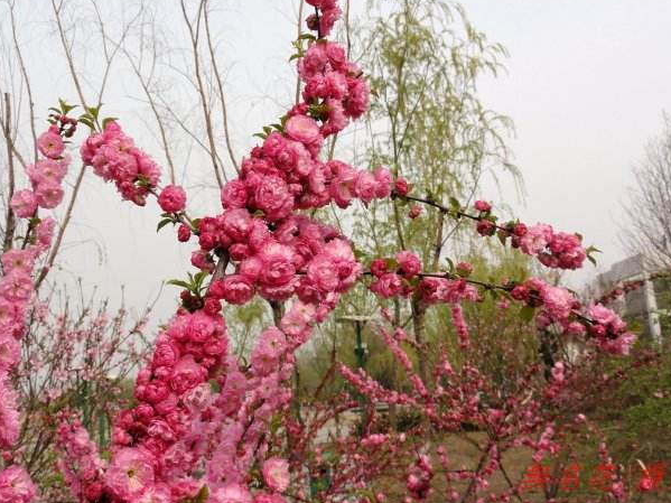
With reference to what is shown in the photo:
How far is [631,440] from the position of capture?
20.5 ft

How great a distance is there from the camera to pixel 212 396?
4.59 ft

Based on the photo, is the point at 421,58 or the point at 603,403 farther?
the point at 603,403

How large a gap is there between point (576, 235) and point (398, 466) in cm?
251

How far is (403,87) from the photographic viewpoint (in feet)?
16.7

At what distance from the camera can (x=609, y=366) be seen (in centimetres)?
643

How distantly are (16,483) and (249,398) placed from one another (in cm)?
86

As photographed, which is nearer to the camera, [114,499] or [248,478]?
[114,499]

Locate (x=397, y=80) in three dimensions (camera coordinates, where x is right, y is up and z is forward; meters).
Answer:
(0.46, 1.29, 5.09)

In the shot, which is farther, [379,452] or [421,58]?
[421,58]

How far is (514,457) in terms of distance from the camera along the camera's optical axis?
21.3 ft

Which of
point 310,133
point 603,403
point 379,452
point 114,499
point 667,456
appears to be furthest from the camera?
point 603,403

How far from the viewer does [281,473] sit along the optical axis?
127 centimetres

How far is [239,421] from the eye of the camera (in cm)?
186

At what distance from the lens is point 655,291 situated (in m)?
6.29

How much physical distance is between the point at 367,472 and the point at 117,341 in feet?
5.12

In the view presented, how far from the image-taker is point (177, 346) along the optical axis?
1.05 m

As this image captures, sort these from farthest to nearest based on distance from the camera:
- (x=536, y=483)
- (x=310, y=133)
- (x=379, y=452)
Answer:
(x=536, y=483) > (x=379, y=452) > (x=310, y=133)

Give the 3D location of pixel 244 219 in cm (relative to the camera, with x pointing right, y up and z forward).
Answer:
(-16, 6, 117)

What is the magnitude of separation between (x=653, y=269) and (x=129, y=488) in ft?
22.3

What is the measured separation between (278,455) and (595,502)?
2.79 metres

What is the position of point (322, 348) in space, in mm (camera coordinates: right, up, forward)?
(-150, -1087, 7510)

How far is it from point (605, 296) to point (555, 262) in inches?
43.0
